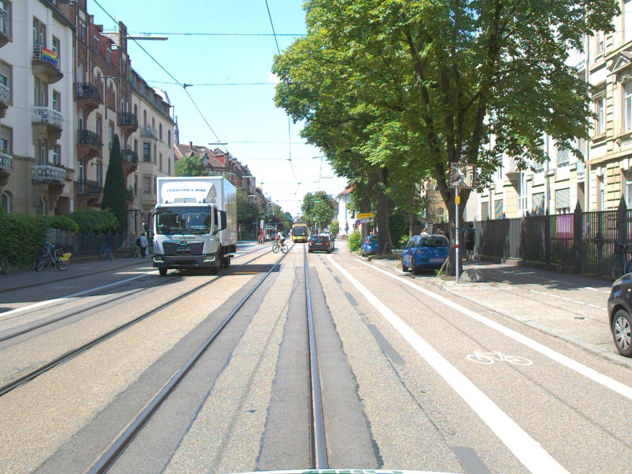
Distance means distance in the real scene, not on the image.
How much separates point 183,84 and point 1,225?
9457 mm

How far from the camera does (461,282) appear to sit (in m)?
18.8

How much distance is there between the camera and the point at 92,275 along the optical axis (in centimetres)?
2426

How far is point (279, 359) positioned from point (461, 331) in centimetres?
369

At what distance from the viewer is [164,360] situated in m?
7.63

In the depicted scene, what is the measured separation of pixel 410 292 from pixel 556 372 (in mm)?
9475

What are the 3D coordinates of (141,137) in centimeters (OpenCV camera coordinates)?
(-1823, -987, 6651)

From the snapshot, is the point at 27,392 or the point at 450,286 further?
the point at 450,286

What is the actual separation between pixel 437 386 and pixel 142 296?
405 inches

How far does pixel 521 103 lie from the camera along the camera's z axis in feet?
56.0

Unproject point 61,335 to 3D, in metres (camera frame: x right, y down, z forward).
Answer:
(-3.81, 1.40, 9.59)

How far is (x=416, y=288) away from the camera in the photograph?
1794 cm

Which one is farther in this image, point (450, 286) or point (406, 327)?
point (450, 286)

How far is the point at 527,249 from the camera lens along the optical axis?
26062 millimetres

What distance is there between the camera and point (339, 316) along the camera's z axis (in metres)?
11.4

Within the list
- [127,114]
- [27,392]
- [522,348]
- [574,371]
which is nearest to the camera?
[27,392]

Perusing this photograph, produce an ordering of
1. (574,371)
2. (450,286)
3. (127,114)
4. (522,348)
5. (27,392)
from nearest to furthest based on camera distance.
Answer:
(27,392) → (574,371) → (522,348) → (450,286) → (127,114)

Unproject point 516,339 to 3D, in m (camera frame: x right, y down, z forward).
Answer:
(2.97, 1.44, 9.44)

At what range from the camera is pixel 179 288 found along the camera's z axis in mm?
17387

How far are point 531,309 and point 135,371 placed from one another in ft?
28.4

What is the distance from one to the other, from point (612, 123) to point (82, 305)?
86.5ft

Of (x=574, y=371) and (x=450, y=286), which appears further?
(x=450, y=286)

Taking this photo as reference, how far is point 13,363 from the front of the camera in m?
7.49
